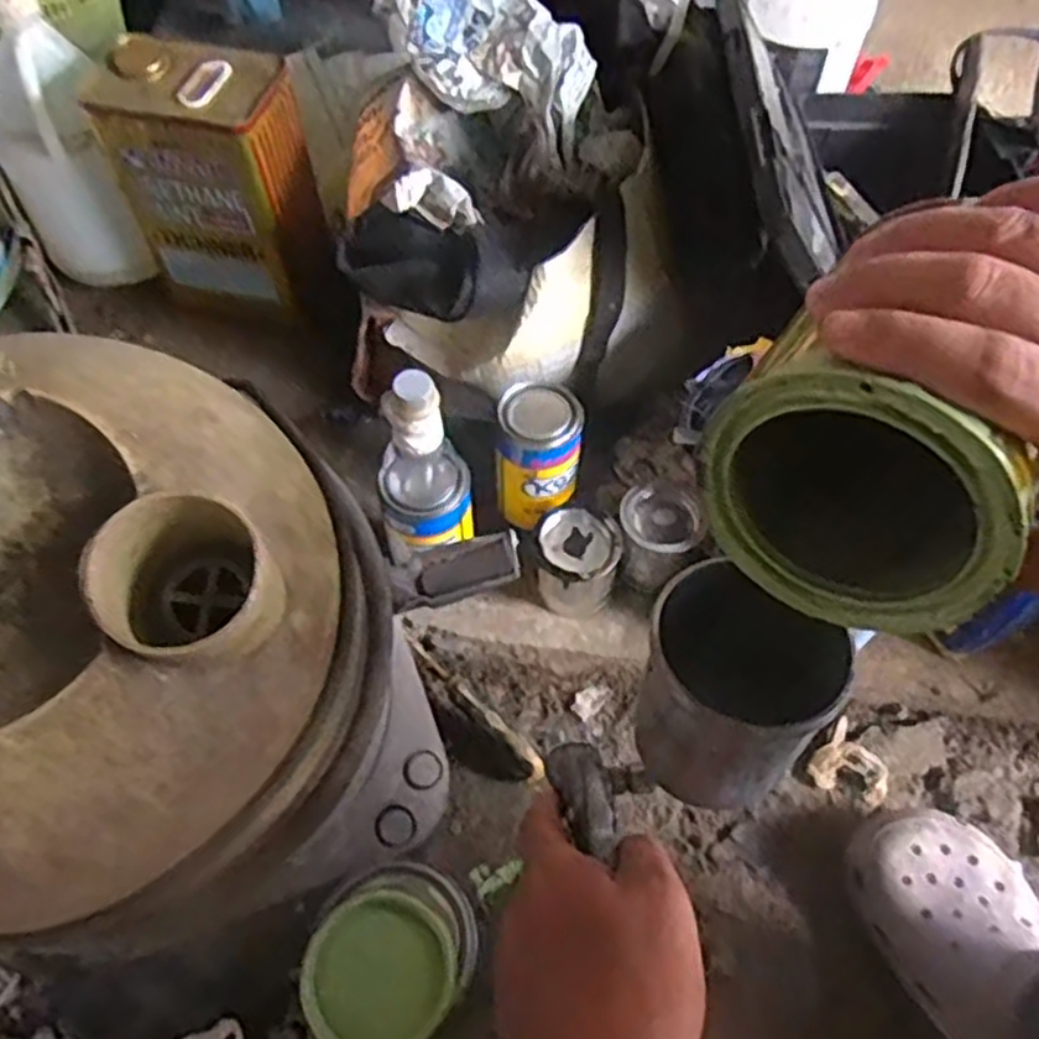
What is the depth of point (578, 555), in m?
0.711
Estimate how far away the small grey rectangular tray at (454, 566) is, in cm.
56.9
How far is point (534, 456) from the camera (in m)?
0.719
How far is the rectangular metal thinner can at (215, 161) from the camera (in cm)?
85.1
